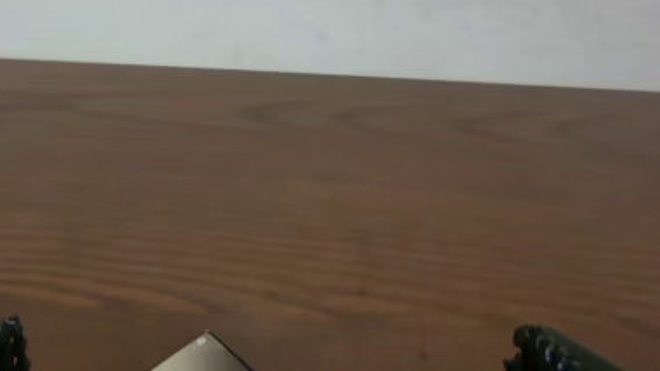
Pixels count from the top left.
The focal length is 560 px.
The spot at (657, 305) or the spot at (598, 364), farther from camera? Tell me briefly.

Farther: the spot at (657, 305)

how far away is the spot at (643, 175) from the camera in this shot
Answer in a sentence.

It's roughly 49.7 centimetres from the lens.

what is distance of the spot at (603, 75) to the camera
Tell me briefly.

Somewhere near 63.7 centimetres.

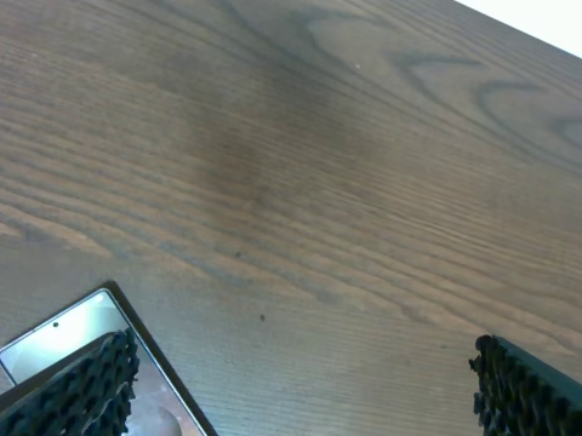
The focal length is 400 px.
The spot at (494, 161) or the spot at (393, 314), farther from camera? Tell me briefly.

Farther: the spot at (494, 161)

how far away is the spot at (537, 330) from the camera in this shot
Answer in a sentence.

It's roughly 38.0 centimetres from the lens.

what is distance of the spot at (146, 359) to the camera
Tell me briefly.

Somewhere near 28.4 centimetres.

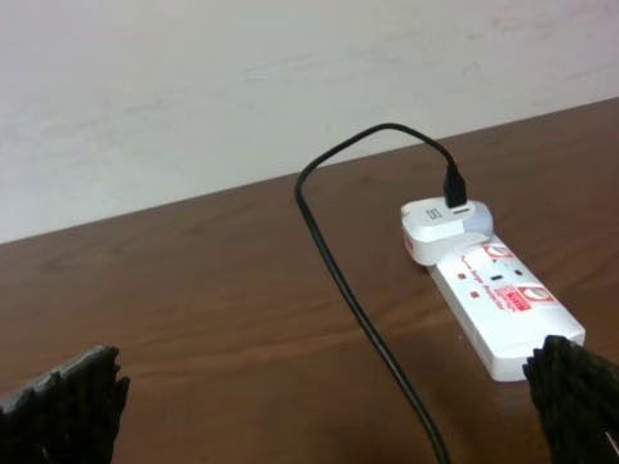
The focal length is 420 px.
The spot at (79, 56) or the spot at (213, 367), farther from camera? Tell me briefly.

Farther: the spot at (79, 56)

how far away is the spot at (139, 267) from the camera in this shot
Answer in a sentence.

It's roughly 49.0 centimetres from the lens.

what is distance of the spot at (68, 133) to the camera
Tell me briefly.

Somewhere near 56.1 centimetres.

